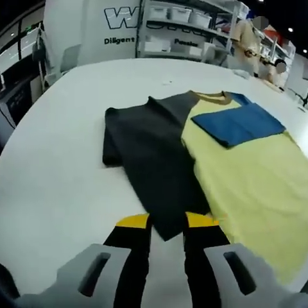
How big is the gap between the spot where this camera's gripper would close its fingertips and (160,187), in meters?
0.024

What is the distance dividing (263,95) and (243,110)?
0.428m

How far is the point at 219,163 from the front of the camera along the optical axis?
0.167 metres

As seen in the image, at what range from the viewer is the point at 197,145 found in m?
0.184

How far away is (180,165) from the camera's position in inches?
6.35

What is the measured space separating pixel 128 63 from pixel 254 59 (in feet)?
4.352

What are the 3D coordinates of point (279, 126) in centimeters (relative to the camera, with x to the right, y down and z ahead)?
(35.0, -7.8, 25.2)

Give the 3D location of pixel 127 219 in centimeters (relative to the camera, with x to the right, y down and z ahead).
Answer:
(-2.1, 5.1, 9.7)

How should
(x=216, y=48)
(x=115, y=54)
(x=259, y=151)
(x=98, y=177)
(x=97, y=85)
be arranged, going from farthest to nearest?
(x=115, y=54)
(x=216, y=48)
(x=97, y=85)
(x=259, y=151)
(x=98, y=177)

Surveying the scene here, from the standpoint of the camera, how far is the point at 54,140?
0.634 feet

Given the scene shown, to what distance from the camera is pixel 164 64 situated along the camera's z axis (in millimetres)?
616

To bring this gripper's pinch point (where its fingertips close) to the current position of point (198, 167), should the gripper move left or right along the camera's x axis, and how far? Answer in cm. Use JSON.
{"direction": "right", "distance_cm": 4.5}

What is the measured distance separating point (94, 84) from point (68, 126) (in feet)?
0.742

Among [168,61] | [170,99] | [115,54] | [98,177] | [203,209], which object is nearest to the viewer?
[203,209]

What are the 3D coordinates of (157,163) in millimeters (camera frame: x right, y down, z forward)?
(4, 11, 162)

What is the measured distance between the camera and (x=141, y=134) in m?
0.195

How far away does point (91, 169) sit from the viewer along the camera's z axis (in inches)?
6.25

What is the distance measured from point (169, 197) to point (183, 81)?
0.398 m

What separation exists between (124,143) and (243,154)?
7.12 inches

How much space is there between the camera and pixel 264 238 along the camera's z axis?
9.4cm

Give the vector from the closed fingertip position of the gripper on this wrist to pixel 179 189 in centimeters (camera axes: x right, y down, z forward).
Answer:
(1.9, -1.2, 1.7)

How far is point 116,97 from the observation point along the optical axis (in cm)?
29.6

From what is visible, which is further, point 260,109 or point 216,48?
point 216,48

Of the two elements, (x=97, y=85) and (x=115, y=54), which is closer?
(x=97, y=85)

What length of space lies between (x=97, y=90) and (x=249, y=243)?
451 millimetres

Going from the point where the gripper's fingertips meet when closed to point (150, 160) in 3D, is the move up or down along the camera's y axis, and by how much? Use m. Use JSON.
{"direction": "up", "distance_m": 0.042}

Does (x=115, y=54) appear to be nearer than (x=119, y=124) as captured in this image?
No
